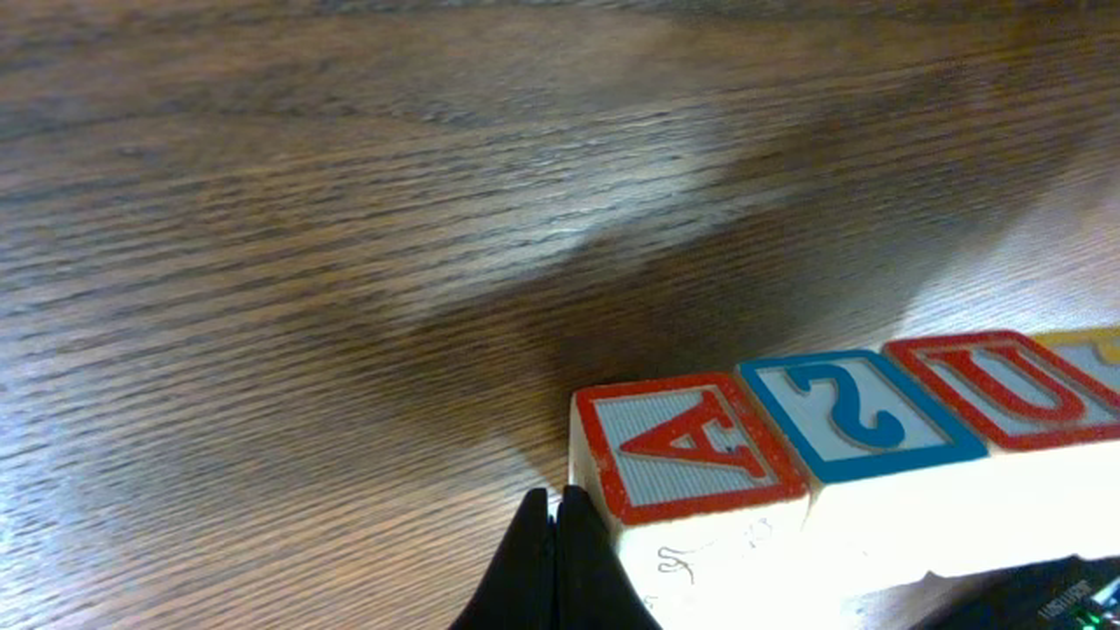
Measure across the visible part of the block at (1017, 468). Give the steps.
Real span ≈ 4.3 cm
Endpoints: (994, 331), (1033, 560)
Span in pixels = √((1033 − 994)² + (560 − 331)²) = 232 px
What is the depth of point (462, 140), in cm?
7.2
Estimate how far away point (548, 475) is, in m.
0.11
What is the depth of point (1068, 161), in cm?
13.5
